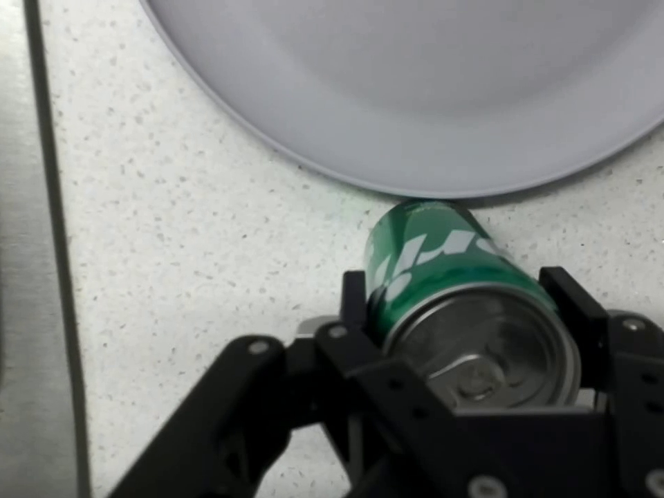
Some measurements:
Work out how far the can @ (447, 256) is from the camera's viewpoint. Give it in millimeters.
Estimated at 150 millimeters.
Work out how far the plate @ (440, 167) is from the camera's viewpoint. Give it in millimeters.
Estimated at 213 millimeters.
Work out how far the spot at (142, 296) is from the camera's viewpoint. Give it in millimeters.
Estimated at 243 millimeters.
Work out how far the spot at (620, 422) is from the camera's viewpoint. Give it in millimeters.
Estimated at 83 millimeters.
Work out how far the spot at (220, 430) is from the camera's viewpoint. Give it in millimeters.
Estimated at 92 millimeters.
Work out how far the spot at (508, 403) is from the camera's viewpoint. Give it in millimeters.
Estimated at 140 millimeters.
